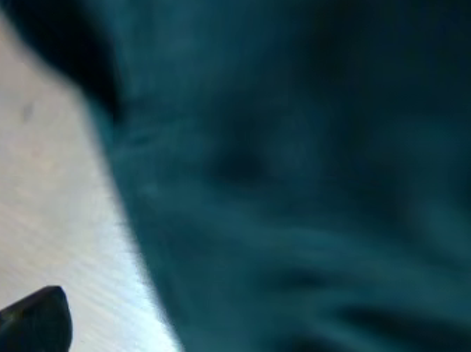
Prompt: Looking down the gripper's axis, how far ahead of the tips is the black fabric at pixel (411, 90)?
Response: 1.3 inches.

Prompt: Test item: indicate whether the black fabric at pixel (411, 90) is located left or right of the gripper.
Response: Right.

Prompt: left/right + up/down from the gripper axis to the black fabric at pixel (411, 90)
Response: 1.2 inches to the right; 1.6 inches up.

